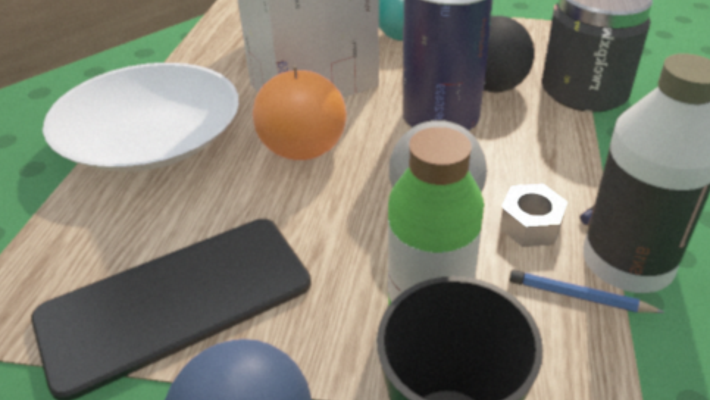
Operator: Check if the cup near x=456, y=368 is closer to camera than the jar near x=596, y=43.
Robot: Yes
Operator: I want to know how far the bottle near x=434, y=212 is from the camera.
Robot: 12.2 inches
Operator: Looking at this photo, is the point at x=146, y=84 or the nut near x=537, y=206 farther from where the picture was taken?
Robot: The point at x=146, y=84
